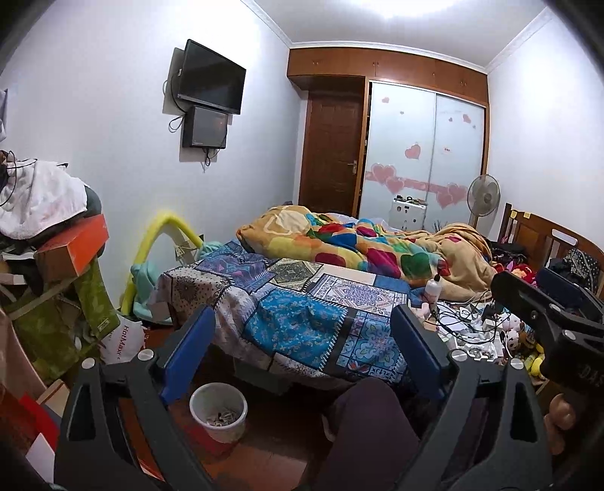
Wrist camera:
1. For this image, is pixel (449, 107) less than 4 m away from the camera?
Yep.
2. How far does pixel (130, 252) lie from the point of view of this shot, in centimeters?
106.0 cm.
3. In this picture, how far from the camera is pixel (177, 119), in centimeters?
117.2 cm.
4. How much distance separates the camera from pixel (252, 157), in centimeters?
219.6 cm.
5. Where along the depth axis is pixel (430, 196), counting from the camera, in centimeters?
234.5 cm.
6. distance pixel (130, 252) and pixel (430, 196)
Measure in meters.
2.841 m.
